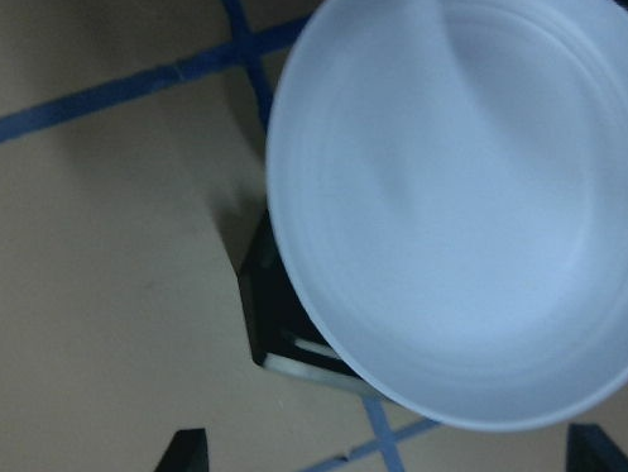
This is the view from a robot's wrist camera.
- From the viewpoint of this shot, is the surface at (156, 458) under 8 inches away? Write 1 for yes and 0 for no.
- 0
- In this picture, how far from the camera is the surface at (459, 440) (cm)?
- 36.0 centimetres
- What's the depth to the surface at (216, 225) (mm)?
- 294 millimetres
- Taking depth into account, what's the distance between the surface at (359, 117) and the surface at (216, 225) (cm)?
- 9.3 centimetres
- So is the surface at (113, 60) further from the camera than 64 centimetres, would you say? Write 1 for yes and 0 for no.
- 0
